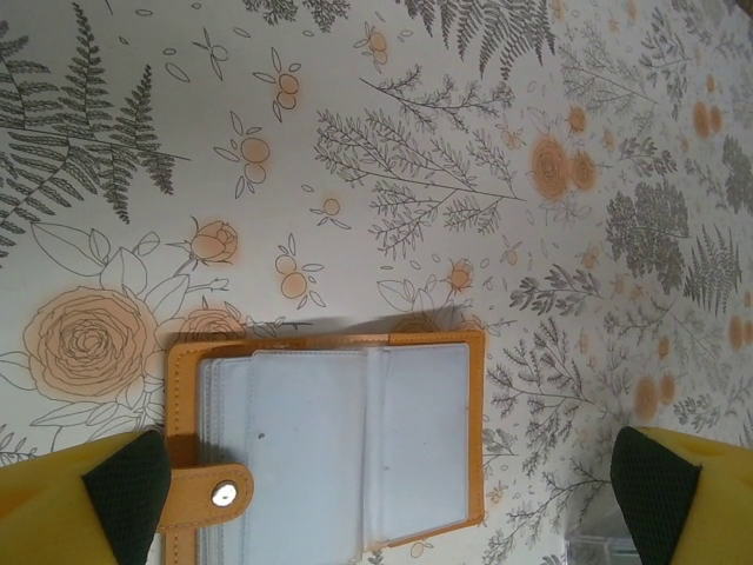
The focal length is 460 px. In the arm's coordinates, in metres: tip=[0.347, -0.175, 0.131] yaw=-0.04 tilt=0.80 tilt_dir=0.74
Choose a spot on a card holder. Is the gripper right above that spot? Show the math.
Card holder: at (341, 437)
Going straight down, the gripper lands at: (230, 391)
Error right in the image ≈ 0.048 m
Error up in the image ≈ -0.024 m
Image right, in the arm's axes = (cos(yaw), sin(yaw)) = (cos(-0.04), sin(-0.04)) = (0.999, -0.040)
Image up, in the arm's axes = (-sin(yaw), cos(yaw)) = (0.040, 0.999)
Move = error right × image right + error up × image up = 0.048 × (0.999, -0.040) + (-0.024) × (0.040, 0.999) = (0.047, -0.026) m
New position = tip + move = (0.347, -0.175) + (0.047, -0.026) = (0.394, -0.201) m
Length of the move = √(0.047² + (-0.026)²) = 0.054 m
Lined up (within 0.02 m)? 0.054 ≥ 0.02, so no
